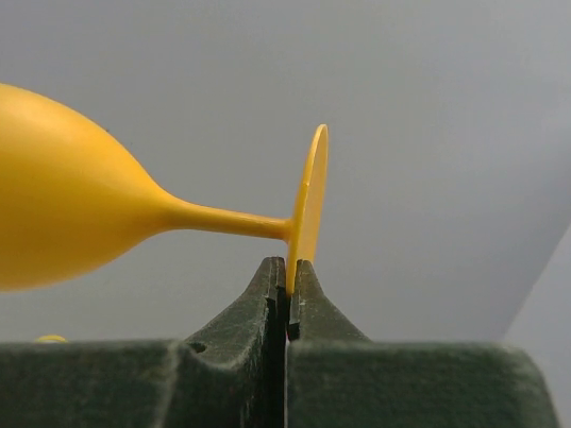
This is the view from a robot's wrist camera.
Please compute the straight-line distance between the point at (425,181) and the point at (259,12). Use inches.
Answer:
12.5 inches
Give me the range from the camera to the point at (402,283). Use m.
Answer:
0.599 meters
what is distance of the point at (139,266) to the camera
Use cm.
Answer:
57.1 centimeters
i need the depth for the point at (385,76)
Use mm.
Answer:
555 millimeters
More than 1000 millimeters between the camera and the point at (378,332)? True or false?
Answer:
False
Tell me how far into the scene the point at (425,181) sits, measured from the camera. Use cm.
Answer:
58.1 centimeters
